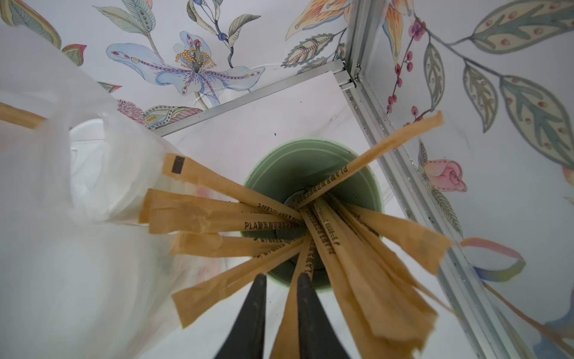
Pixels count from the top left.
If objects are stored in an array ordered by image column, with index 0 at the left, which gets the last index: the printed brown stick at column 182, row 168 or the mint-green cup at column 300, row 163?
the mint-green cup

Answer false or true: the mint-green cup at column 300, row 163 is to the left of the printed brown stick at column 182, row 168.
false

